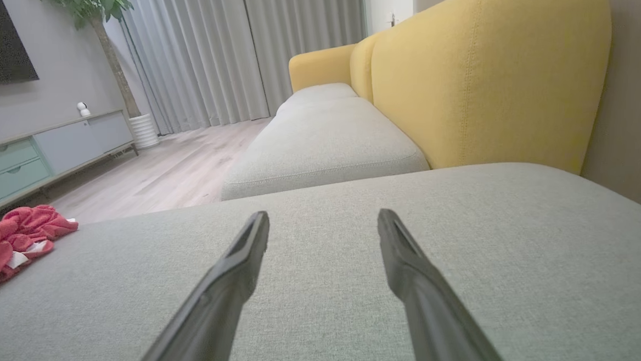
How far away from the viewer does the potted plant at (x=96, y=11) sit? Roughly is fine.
274 centimetres.
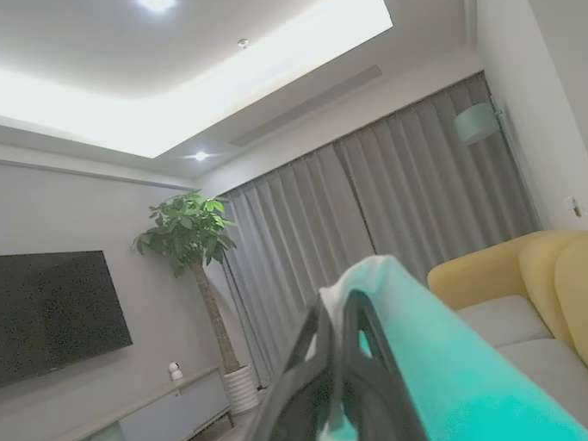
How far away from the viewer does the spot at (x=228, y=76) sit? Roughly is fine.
353 centimetres.
